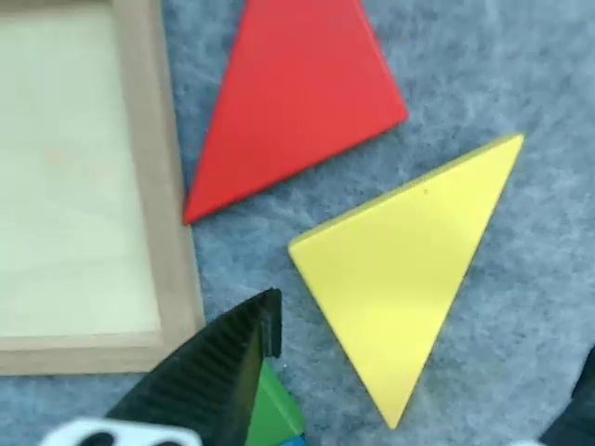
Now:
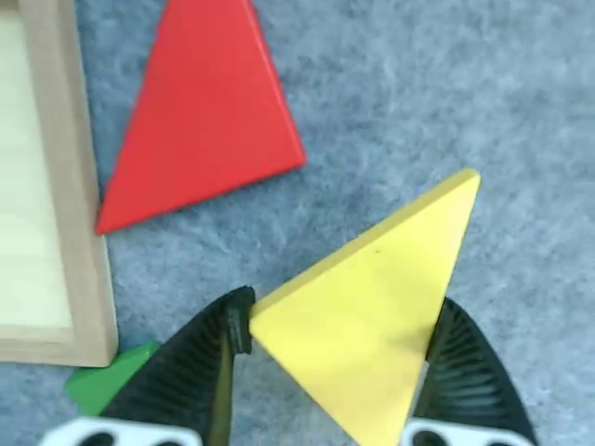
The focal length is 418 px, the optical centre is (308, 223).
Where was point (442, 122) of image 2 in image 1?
[555, 58]
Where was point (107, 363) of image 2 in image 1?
hidden
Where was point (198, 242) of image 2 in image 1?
[288, 223]
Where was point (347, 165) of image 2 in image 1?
[449, 119]
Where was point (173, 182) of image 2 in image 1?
[265, 155]
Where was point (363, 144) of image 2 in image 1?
[467, 93]
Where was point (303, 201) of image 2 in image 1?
[403, 164]
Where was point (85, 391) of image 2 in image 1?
hidden
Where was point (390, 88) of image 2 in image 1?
[493, 28]
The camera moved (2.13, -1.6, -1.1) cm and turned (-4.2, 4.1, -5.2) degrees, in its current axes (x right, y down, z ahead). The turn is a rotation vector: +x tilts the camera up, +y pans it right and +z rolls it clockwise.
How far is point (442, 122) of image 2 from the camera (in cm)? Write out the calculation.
In image 1: (555, 58)
Lens distortion: small
Corrected for the turn = (555, 58) rotated by (4.2, -4.1, 5.2) degrees = (538, 51)
Shift in x = 538 - 442 = 96 px
Pixels from centre = 538 - 308 = 230 px
Depth = (focal length * move right - pixels from centre * move ahead) / shift = (418 * 2.13 - 230 * (-1.1)) / 96 = (890.34 - (-253)) / 96 = 1143.34 / 96 = 11.9 cm
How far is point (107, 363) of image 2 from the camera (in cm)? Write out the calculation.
In image 1: hidden, so can't triangulate
Depth ≈ 14.1 cm
